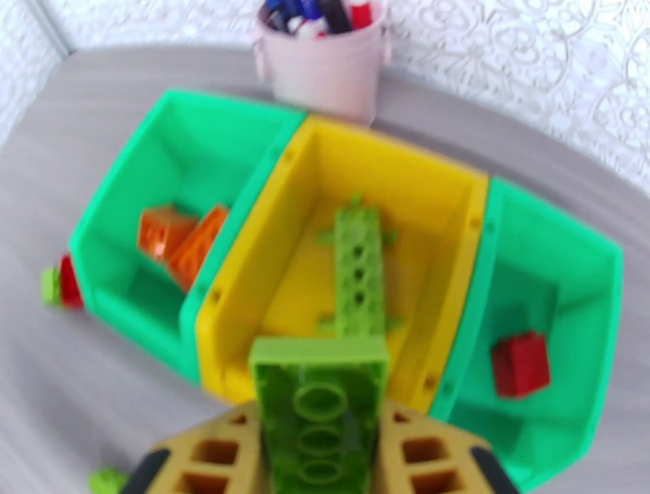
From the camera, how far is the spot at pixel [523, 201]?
It's about 0.176m away.
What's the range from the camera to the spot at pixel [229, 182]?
The depth is 0.276m.
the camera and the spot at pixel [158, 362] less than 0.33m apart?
Yes
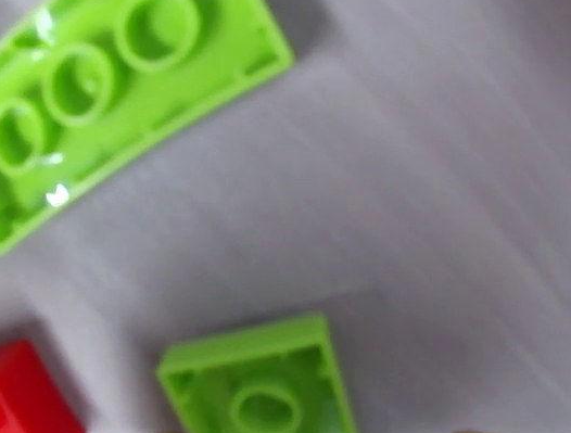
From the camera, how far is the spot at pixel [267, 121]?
It's about 0.076m away.
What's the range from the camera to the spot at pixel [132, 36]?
The depth is 0.065m.
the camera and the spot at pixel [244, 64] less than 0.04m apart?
No
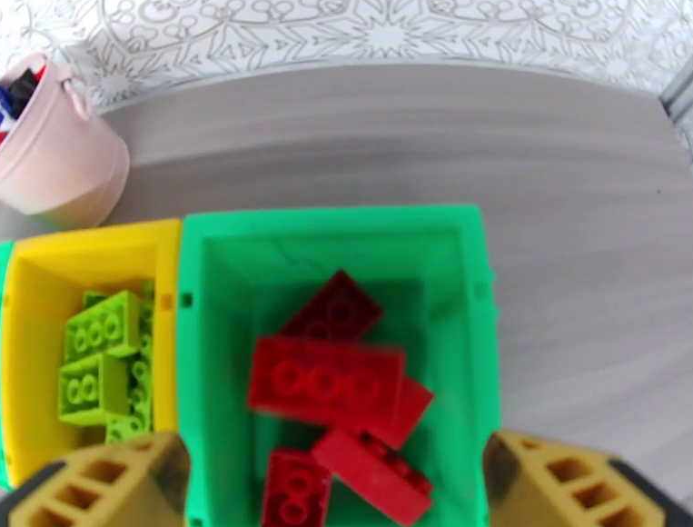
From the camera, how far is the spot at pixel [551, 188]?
It's about 0.230m away.
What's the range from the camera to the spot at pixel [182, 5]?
The depth is 0.204m.
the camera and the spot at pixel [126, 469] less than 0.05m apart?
No
